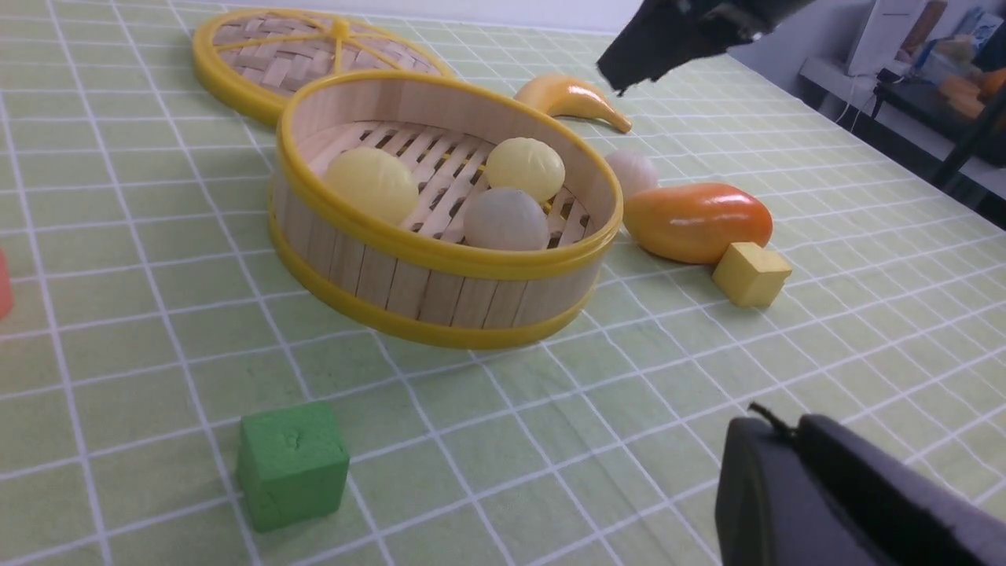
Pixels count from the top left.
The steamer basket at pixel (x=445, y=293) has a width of 18.9 centimetres.
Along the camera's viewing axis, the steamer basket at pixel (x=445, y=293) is 37.6 centimetres out.
